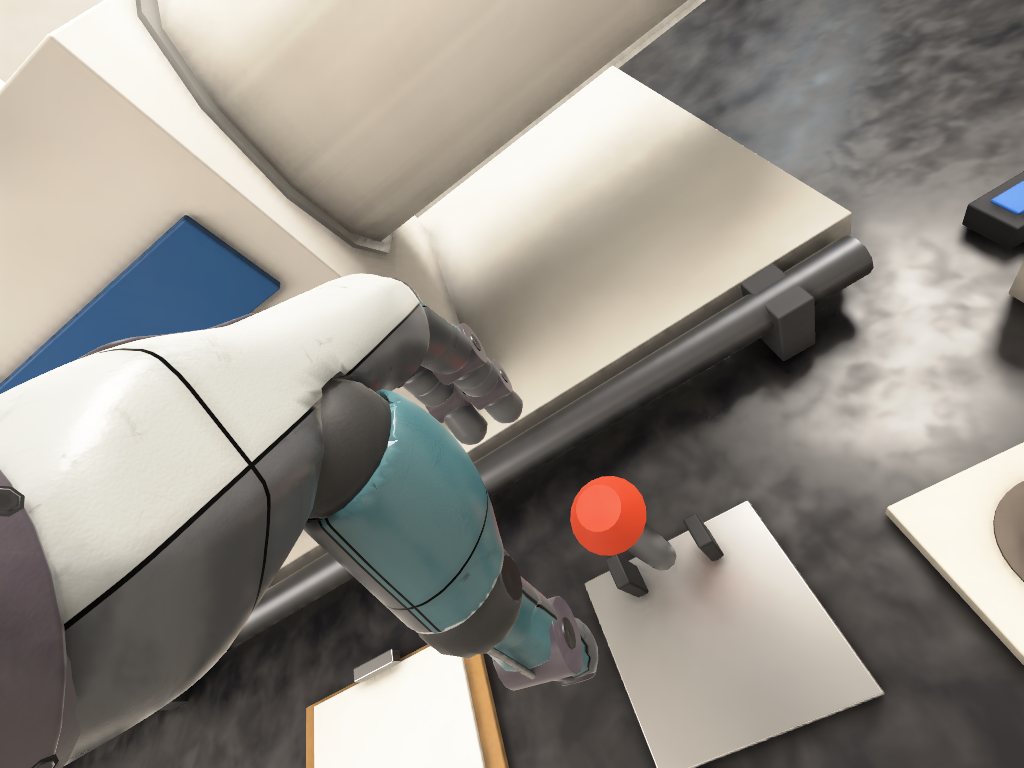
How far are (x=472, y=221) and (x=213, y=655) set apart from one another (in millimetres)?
776

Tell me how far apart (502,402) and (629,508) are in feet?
0.37

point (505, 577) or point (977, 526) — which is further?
point (977, 526)

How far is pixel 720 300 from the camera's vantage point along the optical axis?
0.48 m

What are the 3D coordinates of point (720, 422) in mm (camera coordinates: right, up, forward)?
(223, -41, 492)

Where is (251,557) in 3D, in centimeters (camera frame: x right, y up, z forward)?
(-4.1, -2.7, 7.2)

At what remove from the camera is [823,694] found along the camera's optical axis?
0.34 meters

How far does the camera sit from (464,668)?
1.617 feet

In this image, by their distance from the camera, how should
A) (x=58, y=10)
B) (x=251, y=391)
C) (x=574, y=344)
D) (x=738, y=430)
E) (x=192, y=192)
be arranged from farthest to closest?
(x=58, y=10), (x=574, y=344), (x=738, y=430), (x=192, y=192), (x=251, y=391)

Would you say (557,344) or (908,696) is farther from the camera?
(557,344)

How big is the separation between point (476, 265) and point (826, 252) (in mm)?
452

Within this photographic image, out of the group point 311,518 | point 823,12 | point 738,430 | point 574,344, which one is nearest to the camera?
point 311,518

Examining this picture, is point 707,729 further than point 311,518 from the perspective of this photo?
Yes

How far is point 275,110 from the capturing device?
0.37 m

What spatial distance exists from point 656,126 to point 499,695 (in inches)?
29.16

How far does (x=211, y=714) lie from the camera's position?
2.158 feet

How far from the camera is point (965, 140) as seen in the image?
1.650 ft

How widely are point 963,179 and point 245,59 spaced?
0.69 metres

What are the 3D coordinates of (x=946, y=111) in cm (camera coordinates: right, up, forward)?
(50.0, 31.3, 53.0)

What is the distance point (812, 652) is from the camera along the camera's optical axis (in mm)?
358

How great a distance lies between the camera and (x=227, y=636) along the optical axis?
72 millimetres

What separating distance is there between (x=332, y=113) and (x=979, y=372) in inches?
23.35

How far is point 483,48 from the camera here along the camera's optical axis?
1.233 feet
